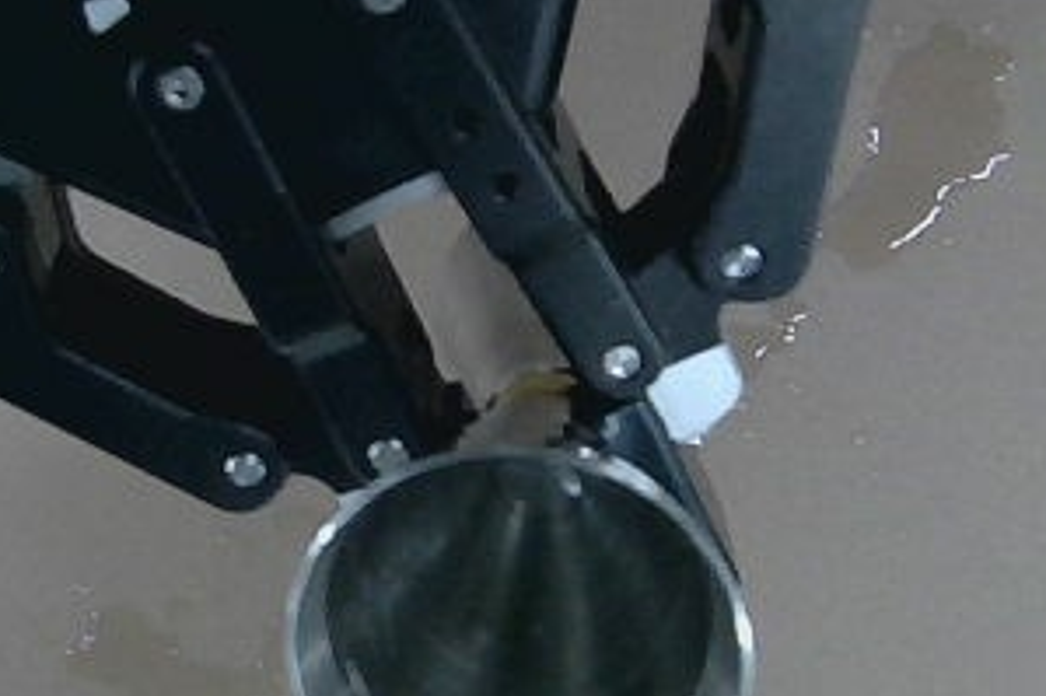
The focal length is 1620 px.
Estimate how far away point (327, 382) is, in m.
0.21
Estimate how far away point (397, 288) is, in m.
0.22
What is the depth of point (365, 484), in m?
0.21
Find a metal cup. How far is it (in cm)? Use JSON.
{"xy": [516, 606], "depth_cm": 21.4}
